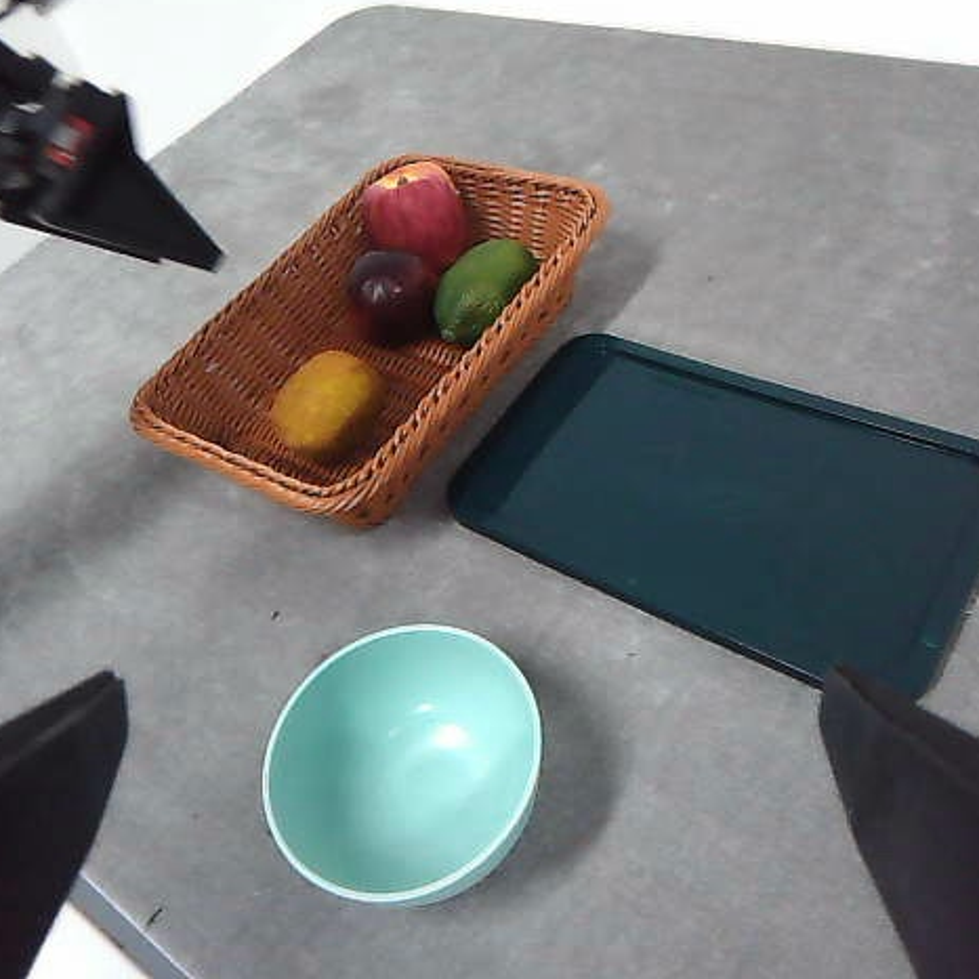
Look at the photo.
Operator: To reach the red apple, which way would the dark green plate at pixel (730,496) need to slide across the image, right or left?
Robot: Left
Operator: In the camera image, is the red apple up or down from the bowl at pixel (402,765)?
Robot: Up
Operator: Would a person carrying the dark green plate at pixel (730,496) over to the bowl at pixel (402,765) have to move it toward the right or the left side of the photo?
Robot: Left
Operator: In this photo, which way must the bowl at pixel (402,765) travel vertically to reach the dark green plate at pixel (730,496): up or down?
Robot: Up
